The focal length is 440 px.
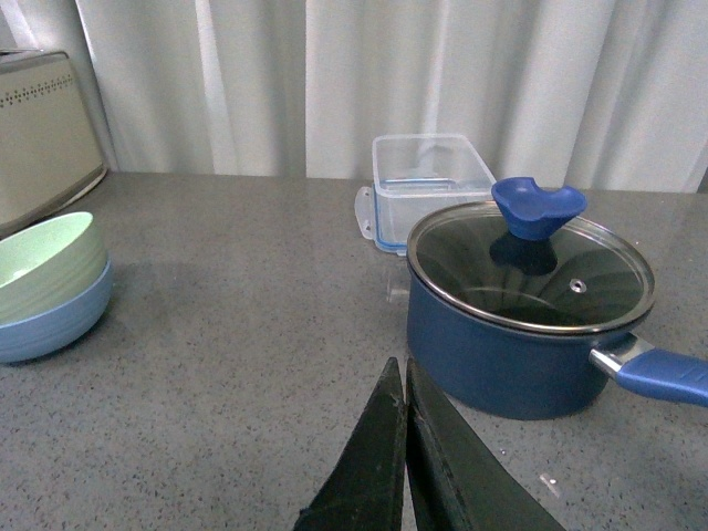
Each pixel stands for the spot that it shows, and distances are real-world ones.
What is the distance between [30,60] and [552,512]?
2.449 feet

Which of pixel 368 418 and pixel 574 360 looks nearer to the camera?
pixel 368 418

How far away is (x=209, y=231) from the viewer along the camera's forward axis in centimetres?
55.7

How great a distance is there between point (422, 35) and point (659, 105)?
347 mm

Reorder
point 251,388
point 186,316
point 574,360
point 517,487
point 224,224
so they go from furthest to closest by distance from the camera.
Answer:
point 224,224 > point 186,316 > point 251,388 > point 574,360 > point 517,487

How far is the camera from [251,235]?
1.811 feet

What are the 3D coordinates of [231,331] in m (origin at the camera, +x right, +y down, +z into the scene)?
(-0.109, 0.054, 0.393)

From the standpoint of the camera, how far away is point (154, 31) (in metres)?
0.624

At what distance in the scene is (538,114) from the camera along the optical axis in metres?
0.617

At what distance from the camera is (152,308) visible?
1.383 feet

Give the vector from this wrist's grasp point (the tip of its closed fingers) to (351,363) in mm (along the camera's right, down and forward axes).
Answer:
(-10, 53, 259)

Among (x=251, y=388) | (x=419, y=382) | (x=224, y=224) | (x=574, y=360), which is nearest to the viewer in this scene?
(x=419, y=382)

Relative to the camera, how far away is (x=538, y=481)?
273mm

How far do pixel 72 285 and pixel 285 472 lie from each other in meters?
0.218

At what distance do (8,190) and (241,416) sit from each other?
1.461ft

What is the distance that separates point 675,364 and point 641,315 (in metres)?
0.038

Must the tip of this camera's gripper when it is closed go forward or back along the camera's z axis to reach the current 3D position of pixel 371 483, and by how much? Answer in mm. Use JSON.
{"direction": "back", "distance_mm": 37}

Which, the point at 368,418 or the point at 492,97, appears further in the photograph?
the point at 492,97

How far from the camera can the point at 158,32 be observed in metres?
0.625

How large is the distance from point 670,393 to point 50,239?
501mm

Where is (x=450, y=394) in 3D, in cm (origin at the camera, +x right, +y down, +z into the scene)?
(7.2, 9.2, 32.8)

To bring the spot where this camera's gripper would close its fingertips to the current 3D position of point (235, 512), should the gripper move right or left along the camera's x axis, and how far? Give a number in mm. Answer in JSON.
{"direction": "left", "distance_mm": 77}

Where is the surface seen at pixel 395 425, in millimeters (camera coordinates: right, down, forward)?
(7, 27, 76)

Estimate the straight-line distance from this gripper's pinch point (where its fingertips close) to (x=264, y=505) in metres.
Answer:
0.205

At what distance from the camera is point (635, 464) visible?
0.283 m

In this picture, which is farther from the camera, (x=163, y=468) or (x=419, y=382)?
(x=163, y=468)

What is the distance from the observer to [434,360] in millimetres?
325
